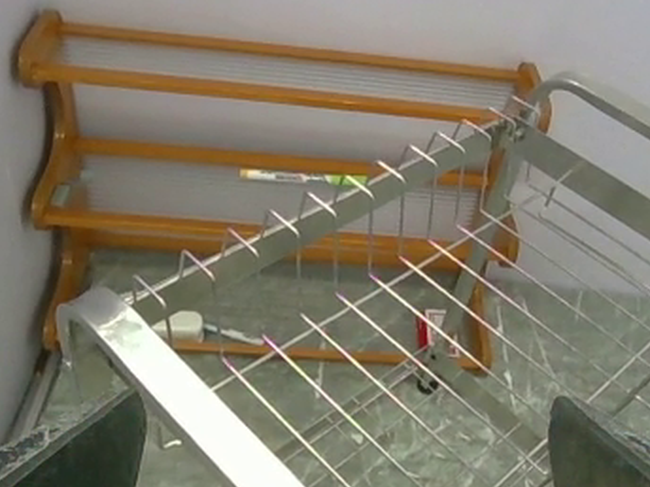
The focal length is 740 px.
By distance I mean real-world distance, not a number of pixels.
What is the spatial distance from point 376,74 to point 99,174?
0.343 metres

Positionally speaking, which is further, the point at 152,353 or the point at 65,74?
the point at 65,74

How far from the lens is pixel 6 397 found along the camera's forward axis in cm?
72.9

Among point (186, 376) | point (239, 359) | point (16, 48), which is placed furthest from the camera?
point (239, 359)

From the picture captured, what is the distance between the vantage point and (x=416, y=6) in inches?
29.63

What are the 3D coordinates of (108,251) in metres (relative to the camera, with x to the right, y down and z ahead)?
(-0.266, 0.012, 0.924)

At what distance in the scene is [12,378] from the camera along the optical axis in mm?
744

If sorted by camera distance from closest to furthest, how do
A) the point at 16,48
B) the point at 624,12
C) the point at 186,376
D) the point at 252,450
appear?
1. the point at 252,450
2. the point at 186,376
3. the point at 16,48
4. the point at 624,12

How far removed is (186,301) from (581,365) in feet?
2.038

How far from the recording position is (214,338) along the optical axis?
0.844 meters

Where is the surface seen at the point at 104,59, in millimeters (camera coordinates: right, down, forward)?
(-220, -183, 767)

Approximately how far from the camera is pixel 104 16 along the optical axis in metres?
0.767

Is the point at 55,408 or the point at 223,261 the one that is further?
the point at 55,408

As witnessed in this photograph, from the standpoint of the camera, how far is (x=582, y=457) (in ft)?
0.409

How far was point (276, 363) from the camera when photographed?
2.743ft

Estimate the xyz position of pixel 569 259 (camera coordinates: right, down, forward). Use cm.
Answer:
(32.3, 2.2, 96.7)

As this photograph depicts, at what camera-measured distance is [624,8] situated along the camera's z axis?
74.3cm

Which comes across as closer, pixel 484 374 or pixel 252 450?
pixel 252 450

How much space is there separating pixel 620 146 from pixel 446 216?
0.694 ft

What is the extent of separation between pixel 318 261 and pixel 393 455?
28.8 centimetres

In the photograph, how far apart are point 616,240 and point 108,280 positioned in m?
0.633

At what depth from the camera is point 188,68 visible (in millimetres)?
774

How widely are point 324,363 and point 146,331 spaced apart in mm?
547
